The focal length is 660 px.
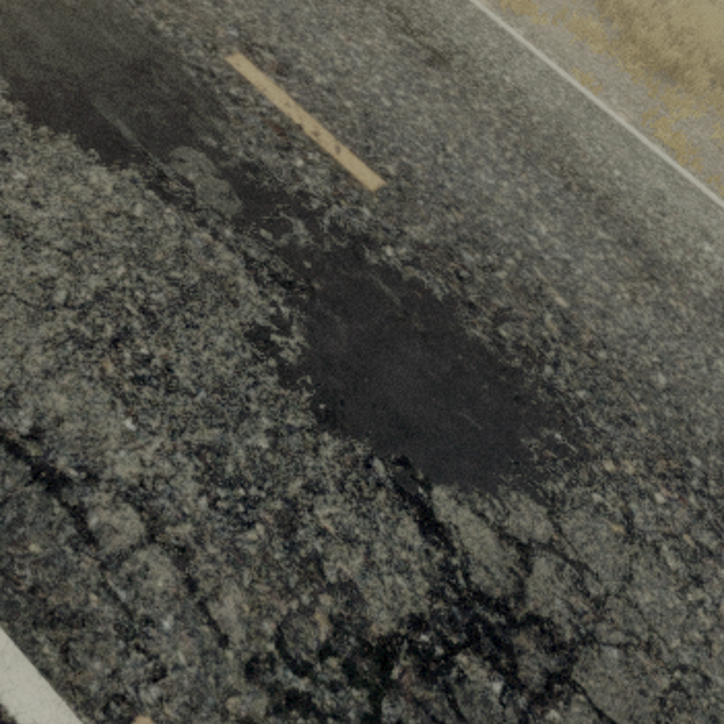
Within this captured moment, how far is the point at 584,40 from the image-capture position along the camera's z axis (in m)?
8.33

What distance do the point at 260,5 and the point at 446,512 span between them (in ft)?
14.1

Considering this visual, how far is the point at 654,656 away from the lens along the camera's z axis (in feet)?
12.4

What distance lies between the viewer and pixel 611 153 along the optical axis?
21.8 feet

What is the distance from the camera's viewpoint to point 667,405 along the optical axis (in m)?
4.92

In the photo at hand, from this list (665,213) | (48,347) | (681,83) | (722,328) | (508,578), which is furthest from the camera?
(681,83)

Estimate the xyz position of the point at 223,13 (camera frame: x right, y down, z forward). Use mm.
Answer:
(-1110, -2751, 5056)

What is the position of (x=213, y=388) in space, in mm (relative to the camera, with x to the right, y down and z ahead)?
(-801, 139, 3415)

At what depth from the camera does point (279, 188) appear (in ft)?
14.2

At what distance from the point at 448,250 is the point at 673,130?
4.71 m

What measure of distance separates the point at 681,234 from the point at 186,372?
16.2ft

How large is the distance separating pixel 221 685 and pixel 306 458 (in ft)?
3.76

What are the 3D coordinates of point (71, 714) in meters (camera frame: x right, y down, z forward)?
(-1.16, 1.40, 2.50)

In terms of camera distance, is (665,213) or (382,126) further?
(665,213)

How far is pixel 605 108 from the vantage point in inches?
284

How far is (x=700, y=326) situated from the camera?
18.5 feet

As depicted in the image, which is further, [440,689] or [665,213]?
[665,213]

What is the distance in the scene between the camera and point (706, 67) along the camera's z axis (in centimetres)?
940

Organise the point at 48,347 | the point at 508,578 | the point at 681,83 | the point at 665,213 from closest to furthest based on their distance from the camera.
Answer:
the point at 48,347 → the point at 508,578 → the point at 665,213 → the point at 681,83

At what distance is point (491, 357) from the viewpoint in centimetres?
440

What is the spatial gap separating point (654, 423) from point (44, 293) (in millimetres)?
3958

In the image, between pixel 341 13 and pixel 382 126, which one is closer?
pixel 382 126

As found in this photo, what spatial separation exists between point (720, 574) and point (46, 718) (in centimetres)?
382
